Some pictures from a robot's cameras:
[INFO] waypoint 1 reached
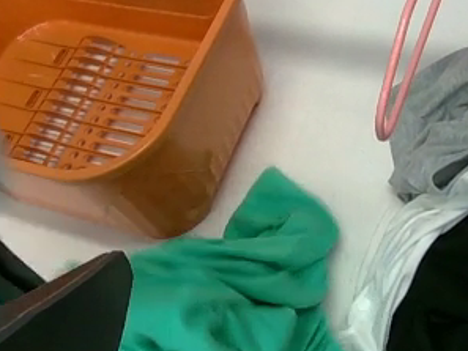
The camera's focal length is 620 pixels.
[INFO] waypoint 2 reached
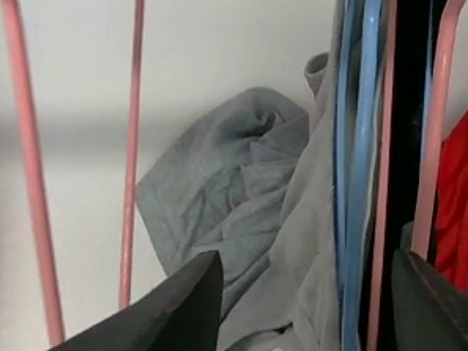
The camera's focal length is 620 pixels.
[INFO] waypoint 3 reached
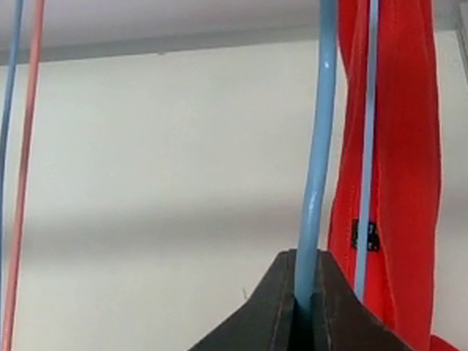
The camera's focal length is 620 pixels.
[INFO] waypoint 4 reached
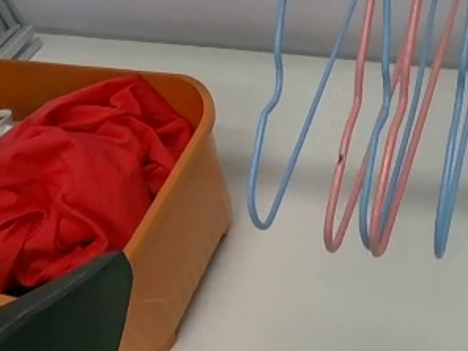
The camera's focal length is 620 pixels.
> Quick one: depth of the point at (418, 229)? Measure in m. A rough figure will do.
The depth is 0.63 m.
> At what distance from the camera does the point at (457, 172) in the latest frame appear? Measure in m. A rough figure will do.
The depth is 0.66 m.
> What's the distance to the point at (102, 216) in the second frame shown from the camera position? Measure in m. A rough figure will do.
Looks like 0.57 m.
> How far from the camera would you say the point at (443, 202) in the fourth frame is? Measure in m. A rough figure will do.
It's roughly 0.63 m from the lens.
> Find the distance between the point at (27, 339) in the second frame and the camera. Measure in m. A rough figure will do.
The depth is 0.55 m.
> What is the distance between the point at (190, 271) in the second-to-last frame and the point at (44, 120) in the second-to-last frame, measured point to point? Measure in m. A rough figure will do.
They're about 0.26 m apart.
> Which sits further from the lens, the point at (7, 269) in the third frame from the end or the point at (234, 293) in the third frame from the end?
the point at (7, 269) in the third frame from the end
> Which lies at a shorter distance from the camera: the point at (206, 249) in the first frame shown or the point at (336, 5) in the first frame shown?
That's the point at (206, 249) in the first frame shown.
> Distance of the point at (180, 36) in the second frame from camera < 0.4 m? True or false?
false
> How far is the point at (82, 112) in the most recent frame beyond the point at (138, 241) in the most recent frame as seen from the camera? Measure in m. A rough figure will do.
About 0.13 m.
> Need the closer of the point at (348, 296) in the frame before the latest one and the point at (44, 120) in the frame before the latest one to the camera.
Should be the point at (348, 296) in the frame before the latest one.
